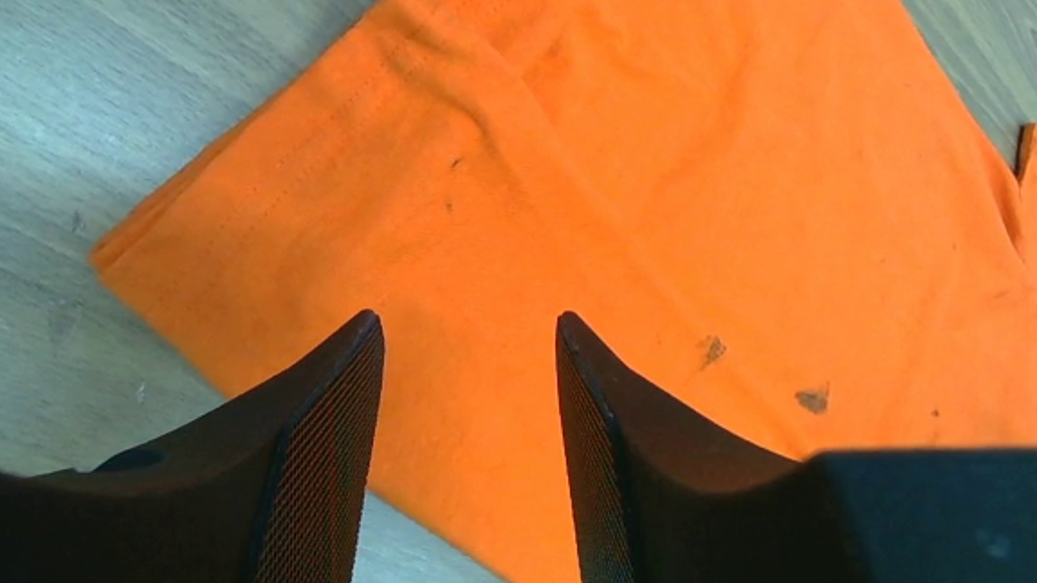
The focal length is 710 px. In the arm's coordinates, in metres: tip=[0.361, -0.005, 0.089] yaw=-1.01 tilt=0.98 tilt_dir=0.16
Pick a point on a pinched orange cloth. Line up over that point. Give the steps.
Pinched orange cloth: at (660, 112)
Spot straight below the gripper: (359, 303)
Error right in the image ≈ 0.121 m
Error up in the image ≈ 0.066 m
Image right, in the arm's axes = (cos(yaw), sin(yaw)) = (cos(-1.01), sin(-1.01)) = (0.532, -0.847)
Image up, in the arm's axes = (-sin(yaw), cos(yaw)) = (0.847, 0.532)
Move = error right · image right + error up · image up = 0.121 · (0.532, -0.847) + 0.066 · (0.847, 0.532) = (0.120, -0.067) m
Goal = tip + move = (0.361, -0.005) + (0.120, -0.067) = (0.481, -0.072) m
Length of the move = √(0.120² + (-0.067)²) = 0.137 m
Lined up to begin with (within 0.02 m)? 0.137 ≥ 0.02, so no
